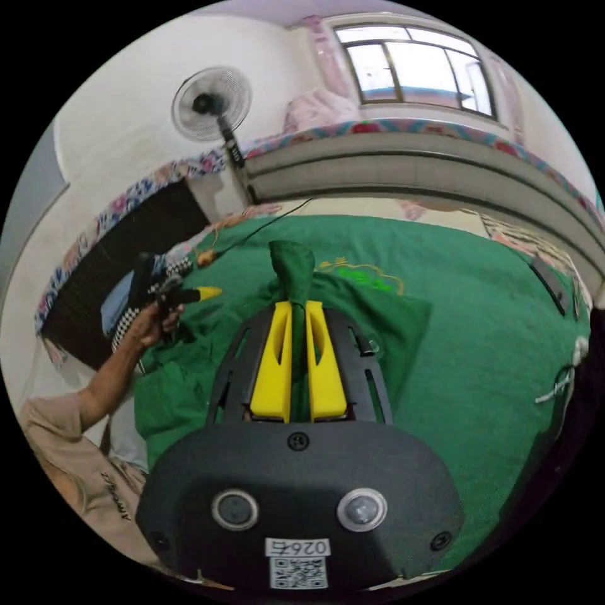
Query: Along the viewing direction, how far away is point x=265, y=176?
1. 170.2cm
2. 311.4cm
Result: 1
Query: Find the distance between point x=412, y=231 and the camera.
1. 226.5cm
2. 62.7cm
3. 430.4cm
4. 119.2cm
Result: 2
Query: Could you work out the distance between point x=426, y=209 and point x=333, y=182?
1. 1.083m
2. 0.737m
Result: 1
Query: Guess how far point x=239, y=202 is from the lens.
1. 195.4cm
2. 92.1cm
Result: 1
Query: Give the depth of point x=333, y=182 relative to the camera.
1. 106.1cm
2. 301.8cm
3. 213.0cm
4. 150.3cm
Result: 4
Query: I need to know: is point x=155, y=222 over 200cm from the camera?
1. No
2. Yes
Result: 1
